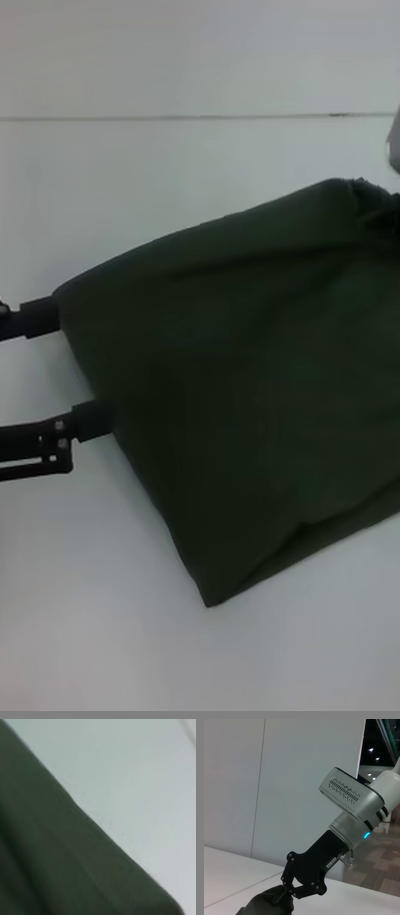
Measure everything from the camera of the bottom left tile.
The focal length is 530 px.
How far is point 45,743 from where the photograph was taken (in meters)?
0.340

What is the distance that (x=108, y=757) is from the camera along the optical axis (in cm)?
36.2

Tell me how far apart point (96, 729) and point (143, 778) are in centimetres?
4.7

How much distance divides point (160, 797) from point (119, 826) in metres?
0.045

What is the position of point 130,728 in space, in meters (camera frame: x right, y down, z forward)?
(0.023, -0.064, 0.384)

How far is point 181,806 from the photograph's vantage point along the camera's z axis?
37.6 cm

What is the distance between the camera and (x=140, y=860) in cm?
33.8

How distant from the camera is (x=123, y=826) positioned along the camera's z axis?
0.342 m

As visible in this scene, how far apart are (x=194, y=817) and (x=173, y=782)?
0.029m

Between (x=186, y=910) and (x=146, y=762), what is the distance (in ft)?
0.344

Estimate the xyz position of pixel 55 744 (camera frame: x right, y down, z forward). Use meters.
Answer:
(-0.028, -0.047, 0.344)

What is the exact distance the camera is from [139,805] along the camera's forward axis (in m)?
0.357

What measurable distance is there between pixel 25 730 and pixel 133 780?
8.2 centimetres

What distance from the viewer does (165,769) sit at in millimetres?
384

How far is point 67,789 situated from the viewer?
330mm

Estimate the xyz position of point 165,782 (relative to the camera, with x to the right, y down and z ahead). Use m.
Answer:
(0.047, -0.025, 0.378)

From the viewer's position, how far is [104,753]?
14.24 inches

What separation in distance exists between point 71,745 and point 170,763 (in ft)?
0.261
